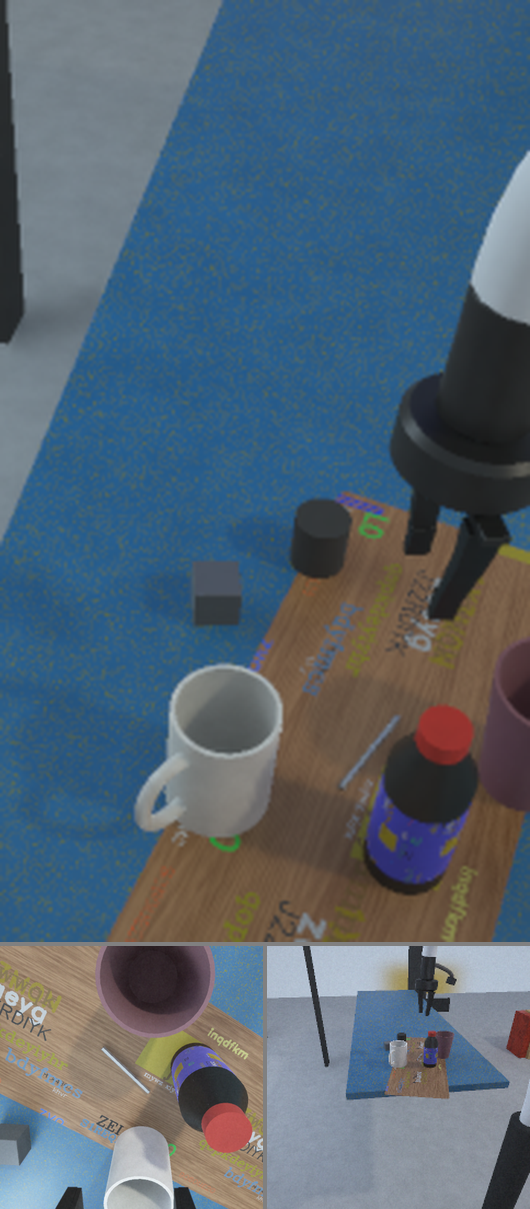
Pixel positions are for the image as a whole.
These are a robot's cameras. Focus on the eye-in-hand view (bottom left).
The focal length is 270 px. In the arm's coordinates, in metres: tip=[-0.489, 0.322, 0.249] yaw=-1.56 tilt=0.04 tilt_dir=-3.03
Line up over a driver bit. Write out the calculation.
Driver bit: pixel (125, 1070)
Spot straight below the gripper: (139, 1069)
Offset right in the picture ≈ -0.016 m
Offset up in the picture ≈ 0.000 m
Picture right, in the arm's axes = (cos(yaw), sin(yaw)) = (cos(-1.56), sin(-1.56)) = (0.011, -1.000)
Picture up, in the arm's axes = (-sin(yaw), cos(yaw)) = (1.000, 0.011)
Move = offset right × picture right + offset up × picture up = -0.016 × (0.011, -1.000) + 0.000 × (1.000, 0.011) = (0.000, 0.016) m
Goal = tip + move = (-0.489, 0.322) + (0.000, 0.016) = (-0.489, 0.338) m
Distance to move = √(0.000² + 0.016²) = 0.016 m
Lined up before the move (within 0.02 m)? 0.016 < 0.02, so yes
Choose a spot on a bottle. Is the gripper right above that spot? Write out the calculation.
Bottle: pixel (211, 1097)
Spot straight below the gripper: (139, 1069)
Offset right in the picture ≈ 0.053 m
Offset up in the picture ≈ 0.018 m (measured parallel to the ground, though from here the point appears below the landing spot)
Picture right, in the arm's axes = (cos(yaw), sin(yaw)) = (cos(-1.56), sin(-1.56)) = (0.011, -1.000)
Picture up, in the arm's axes = (-sin(yaw), cos(yaw)) = (1.000, 0.011)
Move = offset right × picture right + offset up × picture up = 0.053 × (0.011, -1.000) + 0.018 × (1.000, 0.011) = (0.019, -0.053) m
Goal = tip + move = (-0.489, 0.322) + (0.019, -0.053) = (-0.470, 0.269) m
Distance to move = √(0.019² + (-0.053)²) = 0.056 m
Lined up (within 0.02 m)? 0.056 ≥ 0.02, so no
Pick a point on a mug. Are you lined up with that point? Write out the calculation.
Mug: pixel (140, 1162)
Spot straight below the gripper: (139, 1069)
Offset right in the picture ≈ 0.001 m
Offset up in the picture ≈ -0.073 m
Picture right, in the arm's axes = (cos(yaw), sin(yaw)) = (cos(-1.56), sin(-1.56)) = (0.011, -1.000)
Picture up, in the arm's axes = (-sin(yaw), cos(yaw)) = (1.000, 0.011)
Move = offset right × picture right + offset up × picture up = 0.001 × (0.011, -1.000) + (-0.073) × (1.000, 0.011) = (-0.073, -0.002) m
Goal = tip + move = (-0.489, 0.322) + (-0.073, -0.002) = (-0.562, 0.320) m
Distance to move = √((-0.073)² + (-0.002)²) = 0.073 m
Lined up (within 0.02 m)? 0.073 ≥ 0.02, so no
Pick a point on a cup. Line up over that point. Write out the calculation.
Cup: pixel (154, 986)
Spot straight below the gripper: (139, 1069)
Offset right in the picture ≈ 0.016 m
Offset up in the picture ≈ 0.087 m
Picture right, in the arm's axes = (cos(yaw), sin(yaw)) = (cos(-1.56), sin(-1.56)) = (0.011, -1.000)
Picture up, in the arm's axes = (-sin(yaw), cos(yaw)) = (1.000, 0.011)
Move = offset right × picture right + offset up × picture up = 0.016 × (0.011, -1.000) + 0.087 × (1.000, 0.011) = (0.087, -0.015) m
Goal = tip + move = (-0.489, 0.322) + (0.087, -0.015) = (-0.402, 0.307) m
Distance to move = √(0.087² + (-0.015)²) = 0.088 m
Lined up before the move (within 0.02 m)? 0.088 ≥ 0.02, so no
